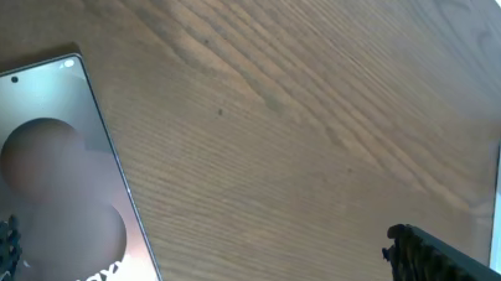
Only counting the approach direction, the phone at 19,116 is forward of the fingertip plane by 11.8 centimeters.
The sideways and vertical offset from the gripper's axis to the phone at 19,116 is 10.3 centimeters to the left and 2.8 centimeters down.
